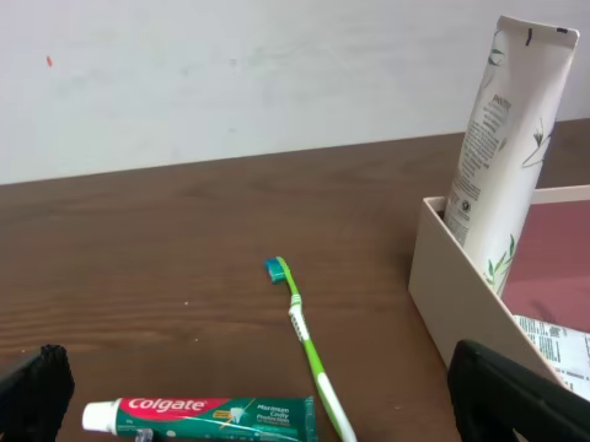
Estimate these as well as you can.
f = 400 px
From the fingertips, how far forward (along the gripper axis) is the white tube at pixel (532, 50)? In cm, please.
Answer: 15.4cm
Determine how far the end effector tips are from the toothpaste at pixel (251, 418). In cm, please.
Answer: 17.1cm
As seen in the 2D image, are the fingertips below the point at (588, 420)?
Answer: no
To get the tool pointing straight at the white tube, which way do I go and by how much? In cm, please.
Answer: 14.8cm to the right, 6.2cm up
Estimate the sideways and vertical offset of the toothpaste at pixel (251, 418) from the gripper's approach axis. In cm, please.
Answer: 0.1cm to the right, 14.3cm down
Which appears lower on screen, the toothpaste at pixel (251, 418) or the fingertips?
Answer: the toothpaste at pixel (251, 418)
